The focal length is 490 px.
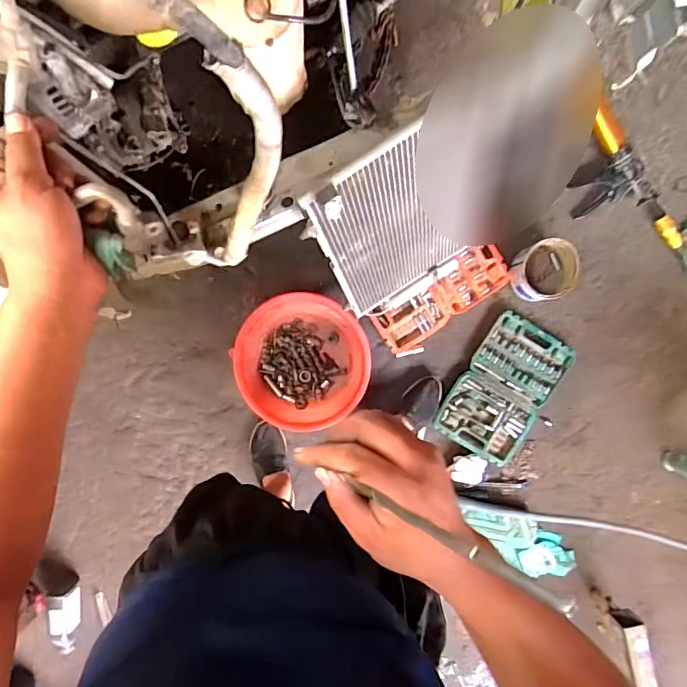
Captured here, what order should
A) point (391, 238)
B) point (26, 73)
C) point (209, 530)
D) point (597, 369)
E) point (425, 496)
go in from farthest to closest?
1. point (597, 369)
2. point (391, 238)
3. point (209, 530)
4. point (26, 73)
5. point (425, 496)

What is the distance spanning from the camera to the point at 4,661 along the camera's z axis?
1.039ft

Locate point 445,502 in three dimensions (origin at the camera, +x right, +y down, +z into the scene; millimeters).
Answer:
(75, 120, 353)

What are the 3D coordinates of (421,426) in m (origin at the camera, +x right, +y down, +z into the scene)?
(0.225, 0.257, 1.429)

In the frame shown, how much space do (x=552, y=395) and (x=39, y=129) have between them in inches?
54.96

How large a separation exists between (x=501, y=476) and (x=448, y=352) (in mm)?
421

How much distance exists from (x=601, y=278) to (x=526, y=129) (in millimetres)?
476

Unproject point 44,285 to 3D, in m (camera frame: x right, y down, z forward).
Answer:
(-0.218, -0.039, 0.356)

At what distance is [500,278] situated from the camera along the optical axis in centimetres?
143.4

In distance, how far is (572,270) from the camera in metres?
1.383

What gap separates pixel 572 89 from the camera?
1288 millimetres

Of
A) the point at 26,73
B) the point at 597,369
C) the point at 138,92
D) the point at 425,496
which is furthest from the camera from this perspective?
the point at 597,369

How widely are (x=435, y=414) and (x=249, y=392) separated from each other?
1.780 ft

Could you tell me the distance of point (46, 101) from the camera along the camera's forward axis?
647 millimetres

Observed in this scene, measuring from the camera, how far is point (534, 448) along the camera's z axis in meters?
1.475

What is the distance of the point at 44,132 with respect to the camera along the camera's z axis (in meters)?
0.405

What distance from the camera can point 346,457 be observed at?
0.334 m

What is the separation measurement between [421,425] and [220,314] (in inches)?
26.40

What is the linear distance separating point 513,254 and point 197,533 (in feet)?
3.950

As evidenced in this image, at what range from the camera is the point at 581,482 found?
4.872 ft

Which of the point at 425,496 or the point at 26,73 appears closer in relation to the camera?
the point at 425,496

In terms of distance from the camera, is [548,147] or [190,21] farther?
[548,147]

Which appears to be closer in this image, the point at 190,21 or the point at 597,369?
the point at 190,21
